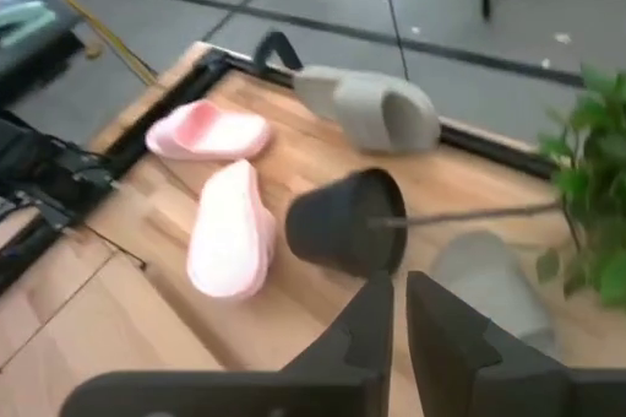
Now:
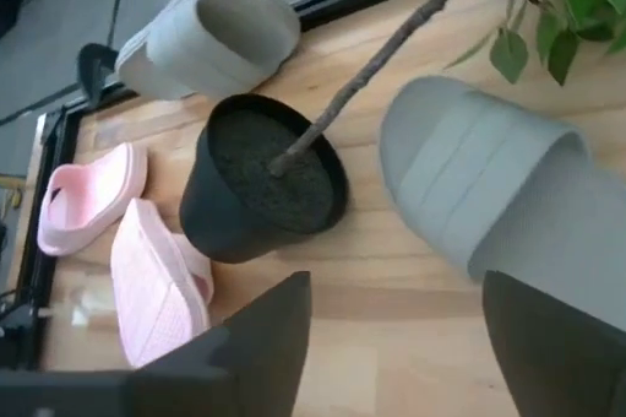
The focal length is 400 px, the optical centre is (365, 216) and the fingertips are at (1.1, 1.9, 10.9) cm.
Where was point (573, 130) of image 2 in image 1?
[554, 328]
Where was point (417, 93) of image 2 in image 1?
[483, 241]
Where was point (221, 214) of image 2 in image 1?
[328, 231]
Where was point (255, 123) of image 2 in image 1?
[377, 188]
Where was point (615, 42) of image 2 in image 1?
[603, 298]
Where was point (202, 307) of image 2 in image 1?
[264, 275]
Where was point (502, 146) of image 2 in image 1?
[514, 311]
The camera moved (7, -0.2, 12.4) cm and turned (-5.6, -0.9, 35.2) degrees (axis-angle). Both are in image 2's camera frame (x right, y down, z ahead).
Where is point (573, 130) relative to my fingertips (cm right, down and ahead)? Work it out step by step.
Same point in image 1: (554, 328)
Lens distortion: small
Corrected for the turn = (554, 328) rotated by (5.6, 0.9, -35.2) degrees = (578, 160)
Parallax in y = 160 - 130 = 30 px
Pixels from centre = 160 - 216 = -56 px
Depth = (focal length * move down - pixels from centre * move ahead) / parallax = (400 * (-0.2) - (-56) * 12.4) / 30 = (-80 - (-694.4)) / 30 = 614.4 / 30 = 20.5 cm
Right of the camera ≈ 10.8 cm
Down from the camera ≈ -4.5 cm
From the fingertips = (right, down, depth) - fingertips = (10.8, -4.5, 20.5) - (1.1, 1.9, 10.9) = (9.7, -6.4, 9.6) cm
If I closed now, would that point be between the fingertips? no
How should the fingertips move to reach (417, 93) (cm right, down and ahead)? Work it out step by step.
Same point in image 1: (483, 241)
Lens distortion: small
Corrected for the turn = (483, 241) rotated by (5.6, 0.9, -35.2) degrees = (471, 129)
Parallax in x = 471 - 417 = 54 px
Pixels from centre = 471 - 365 = 106 px
Depth = (focal length * move right - pixels from centre * move ahead) / parallax = (400 * 7 - 106 * 12.4) / 54 = (2800 - 1314.4) / 54 = 1485.6 / 54 = 27.5 cm
Right of the camera = (x - centre x) * depth / focal length = (417 - 365) * 27.5 / 400 = 3.6 cm
Down from the camera = (y - centre y) * depth / focal length = (93 - 216) * 27.5 / 400 = -8.5 cm
From the fingertips = (right, down, depth) - fingertips = (3.6, -8.5, 27.5) - (1.1, 1.9, 10.9) = (2.5, -10.4, 16.6) cm
If I closed now, would that point be between the fingertips? no
